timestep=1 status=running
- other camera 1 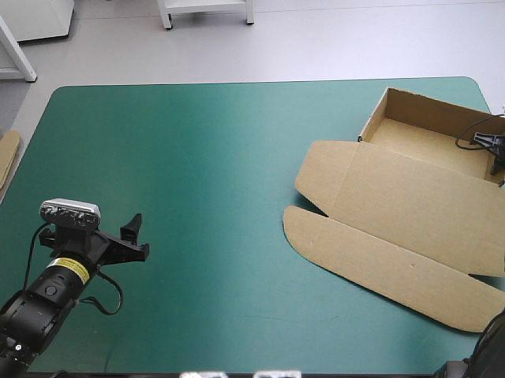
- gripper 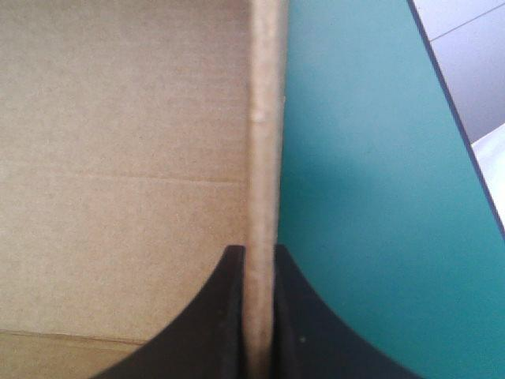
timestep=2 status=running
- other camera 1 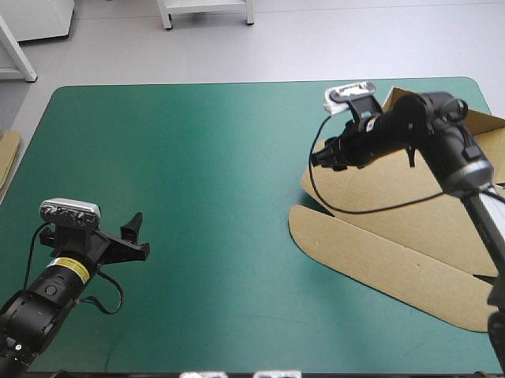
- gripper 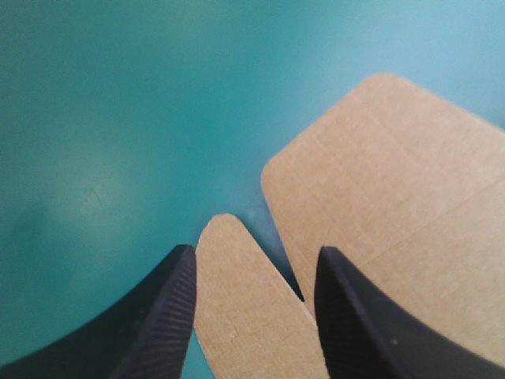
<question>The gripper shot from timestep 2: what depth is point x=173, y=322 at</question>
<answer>9.3 centimetres</answer>
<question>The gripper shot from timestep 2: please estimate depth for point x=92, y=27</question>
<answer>39.1 centimetres</answer>
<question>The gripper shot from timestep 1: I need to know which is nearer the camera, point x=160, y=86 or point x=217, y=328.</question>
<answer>point x=217, y=328</answer>
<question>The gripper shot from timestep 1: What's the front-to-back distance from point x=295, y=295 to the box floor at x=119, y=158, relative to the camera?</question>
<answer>8.8 centimetres</answer>
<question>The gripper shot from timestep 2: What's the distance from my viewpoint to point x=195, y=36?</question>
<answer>37.1 centimetres</answer>
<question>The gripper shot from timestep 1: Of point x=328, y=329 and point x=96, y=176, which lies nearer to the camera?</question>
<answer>point x=328, y=329</answer>
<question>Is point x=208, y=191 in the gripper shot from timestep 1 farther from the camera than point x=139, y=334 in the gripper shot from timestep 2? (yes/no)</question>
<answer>yes</answer>
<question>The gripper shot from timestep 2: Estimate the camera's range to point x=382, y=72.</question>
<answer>33.3 centimetres</answer>
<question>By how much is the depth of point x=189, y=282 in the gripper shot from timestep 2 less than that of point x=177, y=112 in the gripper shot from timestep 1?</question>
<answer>6.2 centimetres</answer>
